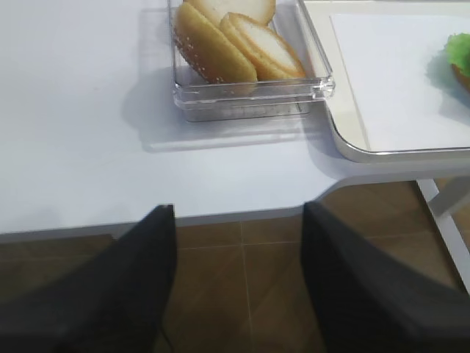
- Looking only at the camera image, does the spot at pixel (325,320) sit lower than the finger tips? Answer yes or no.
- yes
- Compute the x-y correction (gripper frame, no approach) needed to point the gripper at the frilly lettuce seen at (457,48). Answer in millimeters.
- right 230 millimeters / up 41 millimeters
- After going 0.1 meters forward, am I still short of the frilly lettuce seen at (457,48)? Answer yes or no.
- yes
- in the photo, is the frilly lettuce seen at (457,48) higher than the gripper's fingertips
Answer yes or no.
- yes
